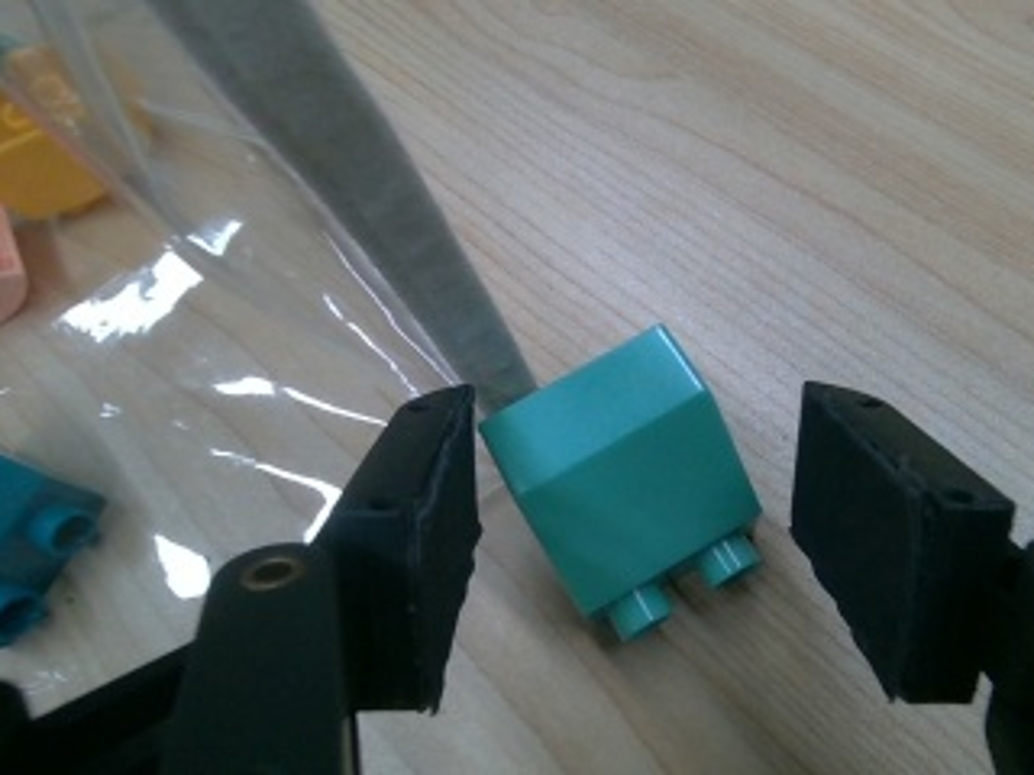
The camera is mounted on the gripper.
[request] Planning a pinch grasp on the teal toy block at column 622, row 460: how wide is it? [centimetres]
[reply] 3.1 cm
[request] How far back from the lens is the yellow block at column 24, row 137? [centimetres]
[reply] 15.5 cm
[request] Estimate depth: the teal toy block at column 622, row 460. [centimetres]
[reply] 9.8 cm
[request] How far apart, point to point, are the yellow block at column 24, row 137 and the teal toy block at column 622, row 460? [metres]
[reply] 0.156 m
